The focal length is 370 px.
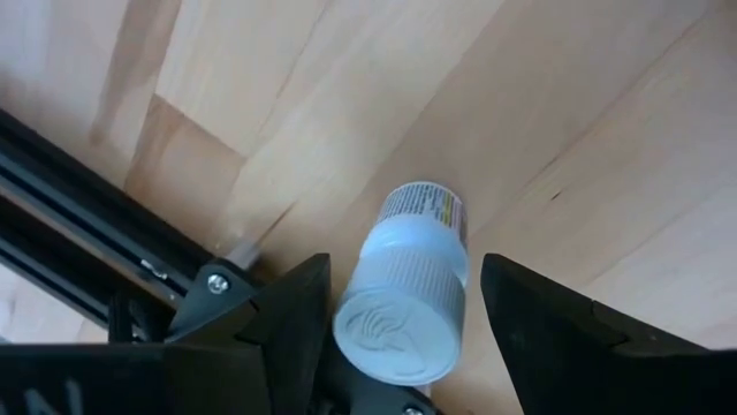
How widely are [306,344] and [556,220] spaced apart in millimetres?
104

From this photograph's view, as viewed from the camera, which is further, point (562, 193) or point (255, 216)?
point (255, 216)

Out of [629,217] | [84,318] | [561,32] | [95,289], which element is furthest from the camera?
[84,318]

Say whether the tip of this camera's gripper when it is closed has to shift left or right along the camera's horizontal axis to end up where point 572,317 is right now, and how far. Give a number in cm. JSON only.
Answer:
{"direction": "right", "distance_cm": 2.7}

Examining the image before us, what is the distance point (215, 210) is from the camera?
0.577ft

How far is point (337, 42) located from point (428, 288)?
0.09 meters

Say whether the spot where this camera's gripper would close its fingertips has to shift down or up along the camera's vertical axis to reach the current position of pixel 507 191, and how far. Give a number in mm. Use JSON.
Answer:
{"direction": "up", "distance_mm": 26}

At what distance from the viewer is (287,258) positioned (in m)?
0.18

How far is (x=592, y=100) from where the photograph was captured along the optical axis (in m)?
0.12

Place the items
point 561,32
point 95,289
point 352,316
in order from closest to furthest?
point 352,316 → point 561,32 → point 95,289

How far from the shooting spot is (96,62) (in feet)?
0.51

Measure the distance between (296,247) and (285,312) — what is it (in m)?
0.10

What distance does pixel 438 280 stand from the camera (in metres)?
0.10

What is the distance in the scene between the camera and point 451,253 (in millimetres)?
109

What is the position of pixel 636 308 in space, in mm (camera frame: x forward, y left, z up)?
(149, -107, -39)

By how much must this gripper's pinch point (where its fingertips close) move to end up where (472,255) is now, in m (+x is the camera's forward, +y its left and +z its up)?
(0.046, -0.032, 0.001)

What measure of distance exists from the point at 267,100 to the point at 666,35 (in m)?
0.13

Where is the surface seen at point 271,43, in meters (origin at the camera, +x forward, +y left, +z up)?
(0.135, 0.036, 0.061)

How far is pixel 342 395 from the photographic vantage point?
0.17 meters

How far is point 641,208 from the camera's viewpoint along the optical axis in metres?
0.13

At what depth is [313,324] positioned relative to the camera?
0.09m

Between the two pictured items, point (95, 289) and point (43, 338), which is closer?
point (95, 289)

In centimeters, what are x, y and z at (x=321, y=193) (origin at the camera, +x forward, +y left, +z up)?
(15.8, 2.1, 0.8)

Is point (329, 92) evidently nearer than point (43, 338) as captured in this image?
Yes

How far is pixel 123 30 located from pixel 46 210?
0.305 ft

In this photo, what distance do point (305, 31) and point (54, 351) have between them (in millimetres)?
122

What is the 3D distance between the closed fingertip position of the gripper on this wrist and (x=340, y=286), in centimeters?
7.5
